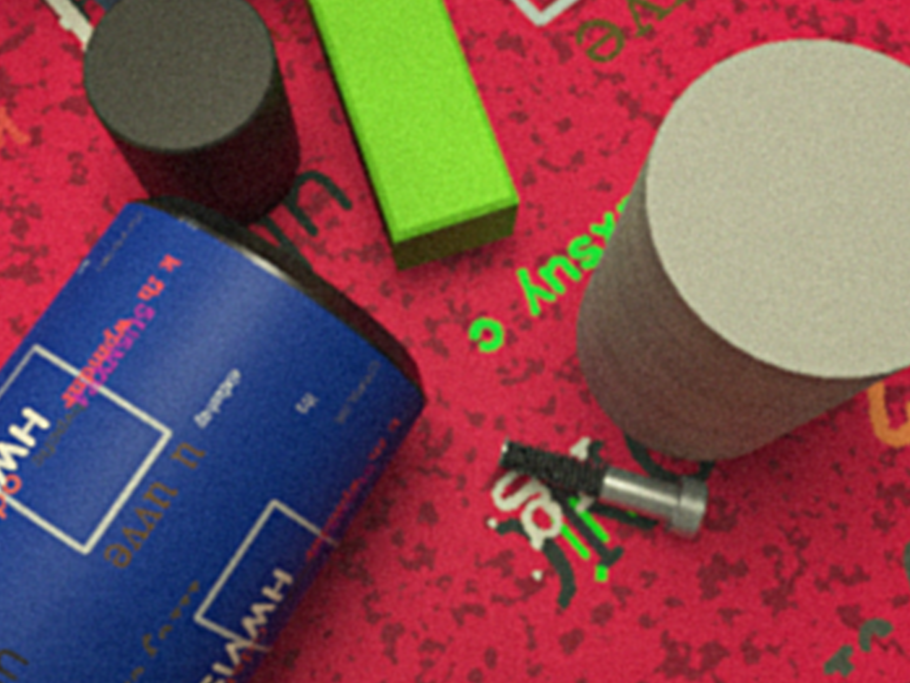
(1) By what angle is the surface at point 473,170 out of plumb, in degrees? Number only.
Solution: 90
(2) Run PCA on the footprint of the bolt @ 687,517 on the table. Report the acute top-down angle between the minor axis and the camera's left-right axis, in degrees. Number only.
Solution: 78
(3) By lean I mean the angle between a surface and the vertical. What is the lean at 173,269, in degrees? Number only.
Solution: 74
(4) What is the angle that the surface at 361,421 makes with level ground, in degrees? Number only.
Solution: 57
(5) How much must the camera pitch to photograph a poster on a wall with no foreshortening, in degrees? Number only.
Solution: 76
